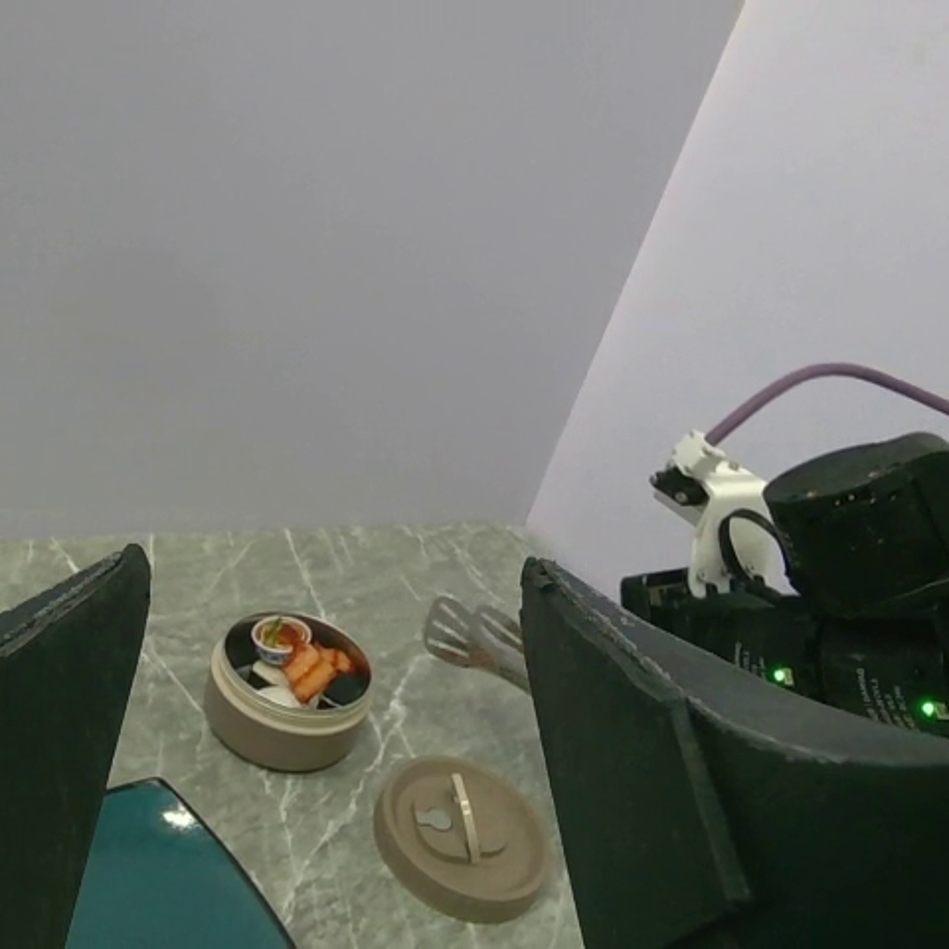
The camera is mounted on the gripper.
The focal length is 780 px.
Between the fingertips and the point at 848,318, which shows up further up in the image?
The point at 848,318
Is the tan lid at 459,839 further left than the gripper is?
No
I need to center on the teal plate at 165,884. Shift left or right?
Left
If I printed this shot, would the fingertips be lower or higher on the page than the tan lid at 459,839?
Higher
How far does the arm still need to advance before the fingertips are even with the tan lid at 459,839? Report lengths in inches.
2 in
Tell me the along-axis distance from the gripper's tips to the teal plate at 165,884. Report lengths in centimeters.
1 cm
